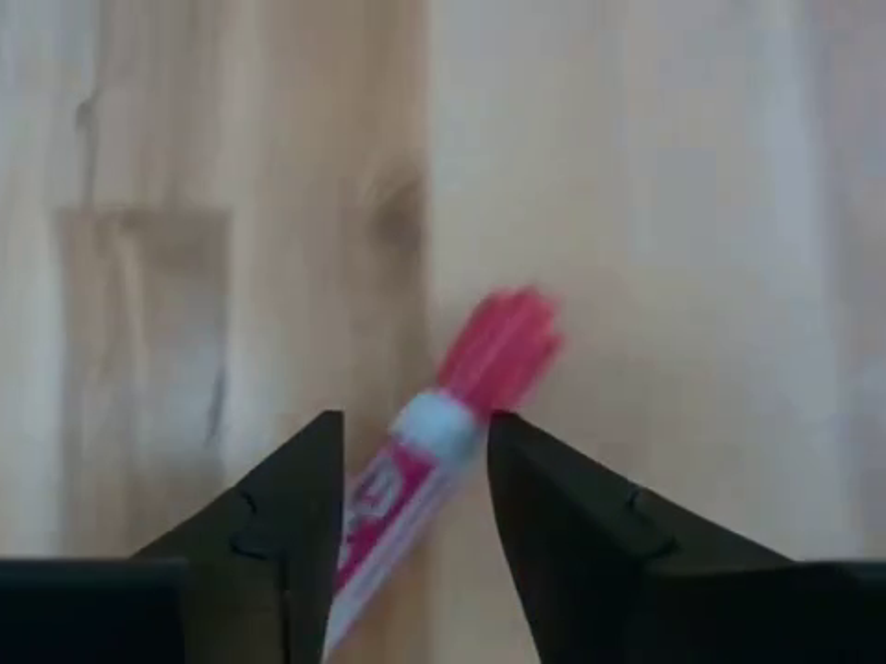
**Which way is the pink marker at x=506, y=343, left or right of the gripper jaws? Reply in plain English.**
Right, judging by the image.

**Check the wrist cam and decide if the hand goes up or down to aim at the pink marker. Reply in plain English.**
Nudge it up.

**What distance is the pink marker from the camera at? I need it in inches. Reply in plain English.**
Maybe 4.8 inches.

